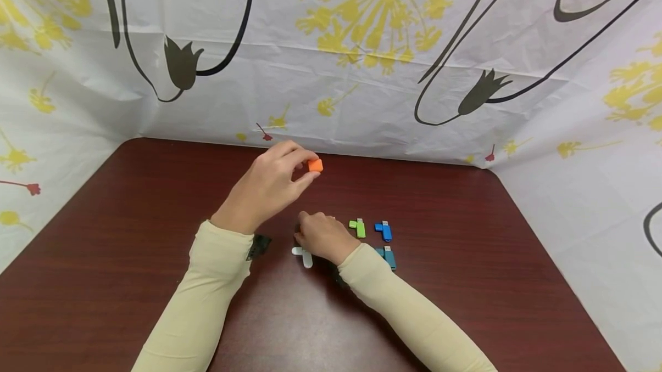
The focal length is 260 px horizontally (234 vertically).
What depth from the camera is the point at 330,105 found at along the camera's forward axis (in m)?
0.573

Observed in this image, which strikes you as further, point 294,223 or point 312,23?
point 294,223

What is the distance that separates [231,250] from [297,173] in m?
0.144

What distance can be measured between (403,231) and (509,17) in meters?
0.464

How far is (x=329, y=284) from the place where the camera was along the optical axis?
0.463 m

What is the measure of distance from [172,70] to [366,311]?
58.6 centimetres

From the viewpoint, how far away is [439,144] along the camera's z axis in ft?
2.190

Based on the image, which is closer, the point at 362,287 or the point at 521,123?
the point at 362,287

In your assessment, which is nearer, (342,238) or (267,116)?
(342,238)

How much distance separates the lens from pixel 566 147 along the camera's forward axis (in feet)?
1.896

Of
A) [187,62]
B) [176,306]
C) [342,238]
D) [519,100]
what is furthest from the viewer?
[519,100]

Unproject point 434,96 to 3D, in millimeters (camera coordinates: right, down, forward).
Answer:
(216, -209, 557)

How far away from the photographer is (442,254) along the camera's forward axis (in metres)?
0.539

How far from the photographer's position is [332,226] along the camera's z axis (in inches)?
17.09

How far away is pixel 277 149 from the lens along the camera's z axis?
12.98 inches

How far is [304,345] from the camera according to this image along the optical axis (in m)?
0.393

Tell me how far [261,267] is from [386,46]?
0.499m

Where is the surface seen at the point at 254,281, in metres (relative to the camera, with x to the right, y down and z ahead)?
(-0.132, 0.182, 0.446)

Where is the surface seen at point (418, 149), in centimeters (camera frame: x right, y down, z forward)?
(22.3, -10.3, 67.8)

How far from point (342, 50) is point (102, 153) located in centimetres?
59.6

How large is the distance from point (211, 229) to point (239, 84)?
354mm

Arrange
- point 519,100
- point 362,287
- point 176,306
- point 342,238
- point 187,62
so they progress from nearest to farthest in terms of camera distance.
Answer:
1. point 176,306
2. point 362,287
3. point 342,238
4. point 187,62
5. point 519,100

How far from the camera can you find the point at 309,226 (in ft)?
1.440
